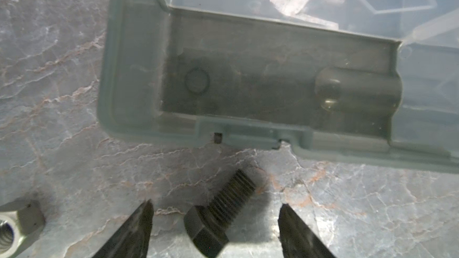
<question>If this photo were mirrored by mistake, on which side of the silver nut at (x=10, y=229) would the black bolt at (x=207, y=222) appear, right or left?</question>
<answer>Left</answer>
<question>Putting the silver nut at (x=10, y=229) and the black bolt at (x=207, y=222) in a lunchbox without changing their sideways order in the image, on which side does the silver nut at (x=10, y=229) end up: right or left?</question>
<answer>Left</answer>
